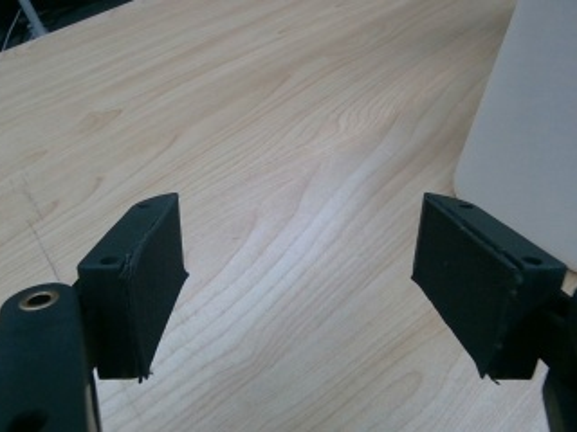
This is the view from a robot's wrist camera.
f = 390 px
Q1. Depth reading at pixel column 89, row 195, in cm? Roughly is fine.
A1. I'd estimate 26 cm.

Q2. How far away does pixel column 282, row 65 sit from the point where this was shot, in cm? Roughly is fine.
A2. It's 35 cm away.

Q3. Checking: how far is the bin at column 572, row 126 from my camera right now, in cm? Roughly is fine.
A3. Its depth is about 18 cm.

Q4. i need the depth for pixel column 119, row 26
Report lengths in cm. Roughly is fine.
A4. Estimated at 41 cm.

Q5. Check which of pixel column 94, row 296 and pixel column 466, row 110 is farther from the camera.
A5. The farther one is pixel column 466, row 110.

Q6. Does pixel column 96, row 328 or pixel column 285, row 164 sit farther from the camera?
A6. Pixel column 285, row 164, I'd say.

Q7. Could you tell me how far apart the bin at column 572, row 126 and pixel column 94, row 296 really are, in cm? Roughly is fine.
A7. 20 cm or so.

